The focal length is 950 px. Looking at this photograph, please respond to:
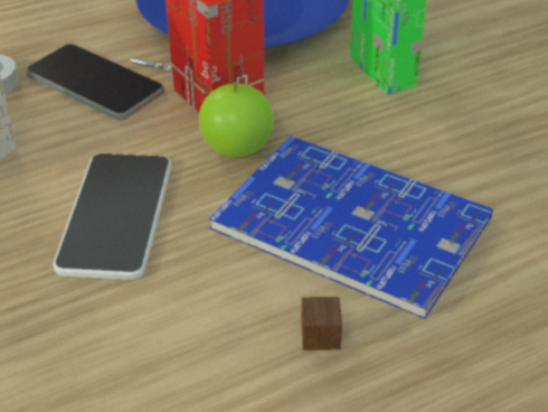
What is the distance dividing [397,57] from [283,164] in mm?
178

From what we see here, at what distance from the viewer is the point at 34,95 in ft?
3.233

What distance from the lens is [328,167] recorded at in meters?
0.877

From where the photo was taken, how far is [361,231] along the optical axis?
0.811m

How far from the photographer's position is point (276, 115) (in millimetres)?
958

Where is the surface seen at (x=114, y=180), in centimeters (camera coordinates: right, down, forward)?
(-14.5, -2.3, 86.8)

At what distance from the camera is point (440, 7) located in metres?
1.123

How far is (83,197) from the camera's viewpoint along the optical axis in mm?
850

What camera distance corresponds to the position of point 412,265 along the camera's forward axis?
2.557 feet

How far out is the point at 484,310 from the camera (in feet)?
2.485

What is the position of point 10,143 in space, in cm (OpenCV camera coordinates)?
(-25.1, -5.9, 90.8)

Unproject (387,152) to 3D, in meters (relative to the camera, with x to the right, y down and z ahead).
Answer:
(0.109, -0.051, 0.912)

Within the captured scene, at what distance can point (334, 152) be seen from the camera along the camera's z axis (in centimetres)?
89.3
